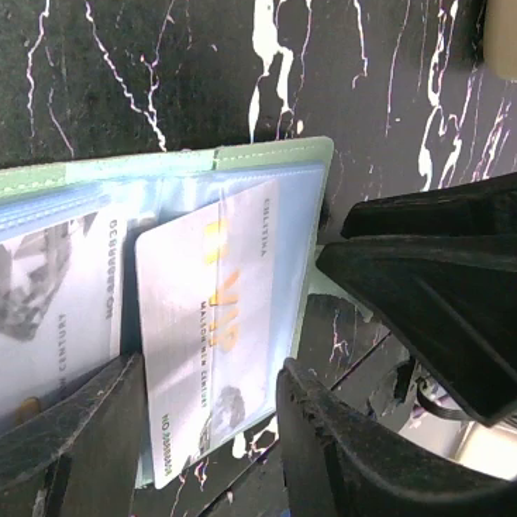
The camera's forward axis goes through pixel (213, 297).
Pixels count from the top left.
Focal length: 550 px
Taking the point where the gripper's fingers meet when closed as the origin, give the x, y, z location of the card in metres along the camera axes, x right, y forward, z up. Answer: (0.005, 0.013, 0.020)
